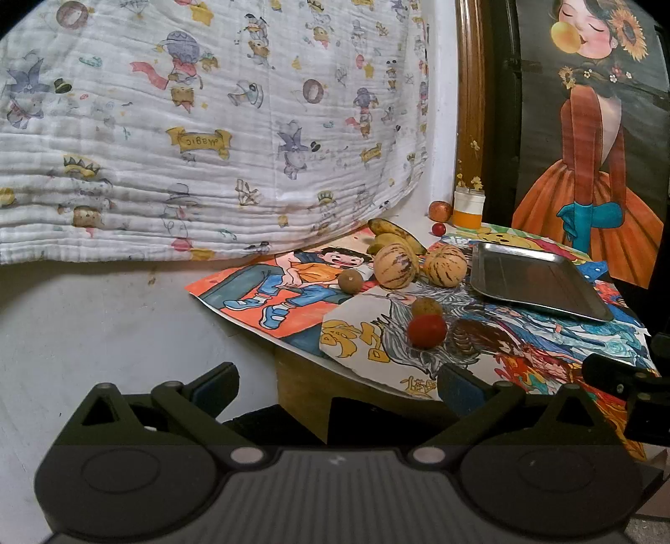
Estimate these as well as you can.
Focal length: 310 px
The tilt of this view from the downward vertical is 70 deg.
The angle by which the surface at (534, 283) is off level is 3 deg.
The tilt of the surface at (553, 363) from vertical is 90 deg.
